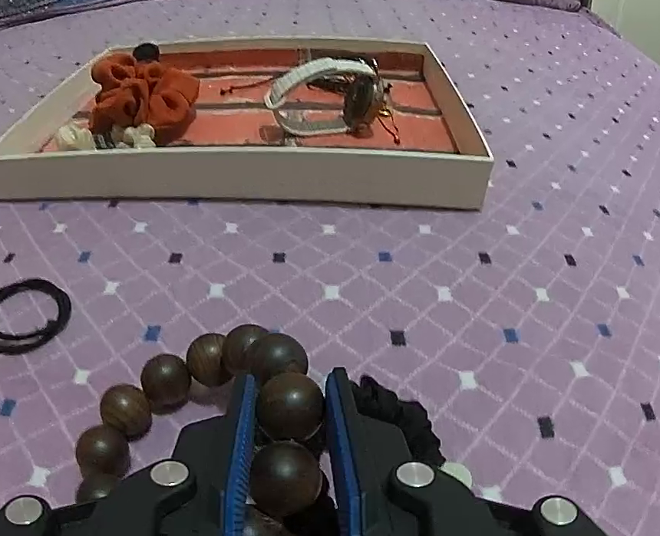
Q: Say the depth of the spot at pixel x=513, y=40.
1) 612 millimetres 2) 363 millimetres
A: 1
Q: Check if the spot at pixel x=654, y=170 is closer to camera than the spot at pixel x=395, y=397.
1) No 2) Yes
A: 1
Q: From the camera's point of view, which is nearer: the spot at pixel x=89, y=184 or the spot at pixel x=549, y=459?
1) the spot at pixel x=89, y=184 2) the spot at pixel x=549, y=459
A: 2
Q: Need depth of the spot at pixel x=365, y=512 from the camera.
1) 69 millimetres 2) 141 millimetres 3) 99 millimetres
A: 1
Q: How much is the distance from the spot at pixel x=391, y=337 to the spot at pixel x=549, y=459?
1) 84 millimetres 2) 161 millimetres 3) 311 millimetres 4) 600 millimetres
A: 1
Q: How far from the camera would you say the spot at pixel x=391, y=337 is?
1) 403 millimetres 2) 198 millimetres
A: 2
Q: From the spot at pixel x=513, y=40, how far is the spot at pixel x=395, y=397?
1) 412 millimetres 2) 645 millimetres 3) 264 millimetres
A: 2
